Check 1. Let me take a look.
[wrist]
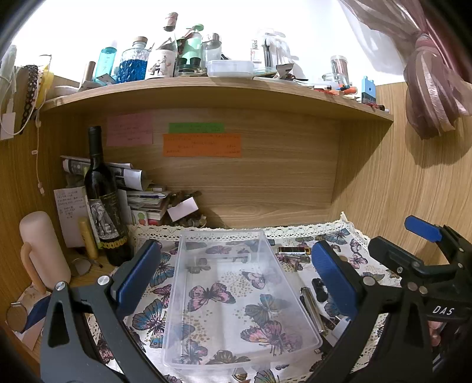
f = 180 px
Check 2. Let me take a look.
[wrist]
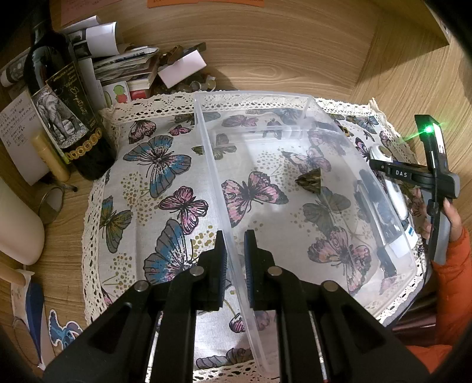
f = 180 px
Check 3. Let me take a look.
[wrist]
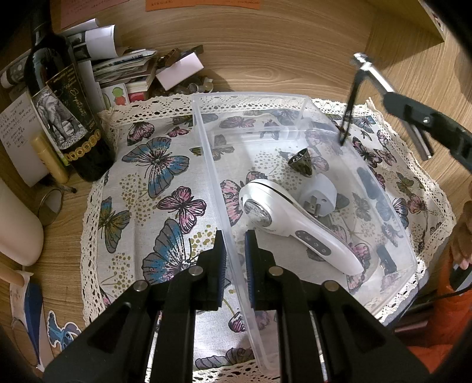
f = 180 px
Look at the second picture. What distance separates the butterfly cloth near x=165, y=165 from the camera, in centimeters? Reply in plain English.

Seen from the camera, the butterfly cloth near x=165, y=165 lies at a depth of 21.4 cm.

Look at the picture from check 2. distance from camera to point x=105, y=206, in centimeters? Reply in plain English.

The camera is separated from point x=105, y=206 by 17.7 cm.

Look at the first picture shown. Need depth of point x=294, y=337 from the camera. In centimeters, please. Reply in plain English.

From where the picture was taken, point x=294, y=337 is about 18.6 cm away.

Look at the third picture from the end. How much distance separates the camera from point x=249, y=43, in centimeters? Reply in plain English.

The estimated depth of point x=249, y=43 from the camera is 35.2 cm.

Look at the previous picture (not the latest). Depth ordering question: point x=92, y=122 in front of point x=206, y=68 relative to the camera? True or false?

True.

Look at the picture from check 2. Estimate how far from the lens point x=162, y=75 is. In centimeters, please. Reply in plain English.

The z-distance from the camera to point x=162, y=75 is 22.1 cm.

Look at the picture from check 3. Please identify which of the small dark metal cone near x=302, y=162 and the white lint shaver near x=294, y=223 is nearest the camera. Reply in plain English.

Between the small dark metal cone near x=302, y=162 and the white lint shaver near x=294, y=223, the one closer to the camera is the white lint shaver.

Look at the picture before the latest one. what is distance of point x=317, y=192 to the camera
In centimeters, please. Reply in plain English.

Measured from the camera, point x=317, y=192 is 21.3 cm away.

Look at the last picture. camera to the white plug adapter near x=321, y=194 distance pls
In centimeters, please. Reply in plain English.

The estimated depth of the white plug adapter near x=321, y=194 from the camera is 17.4 cm.

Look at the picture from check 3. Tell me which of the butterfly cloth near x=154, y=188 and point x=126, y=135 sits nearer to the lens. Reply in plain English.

Of the two, the butterfly cloth near x=154, y=188 and point x=126, y=135, the one nearest the camera is the butterfly cloth near x=154, y=188.

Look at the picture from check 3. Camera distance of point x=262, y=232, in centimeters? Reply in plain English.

From the lens, point x=262, y=232 is about 18.0 cm away.

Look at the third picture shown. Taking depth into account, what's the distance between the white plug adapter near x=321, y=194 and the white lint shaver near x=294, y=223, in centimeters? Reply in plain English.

Straight-line distance, the white plug adapter near x=321, y=194 to the white lint shaver near x=294, y=223: 4.9 cm.

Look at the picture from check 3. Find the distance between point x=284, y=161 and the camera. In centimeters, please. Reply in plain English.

The z-distance from the camera to point x=284, y=161 is 23.9 cm.

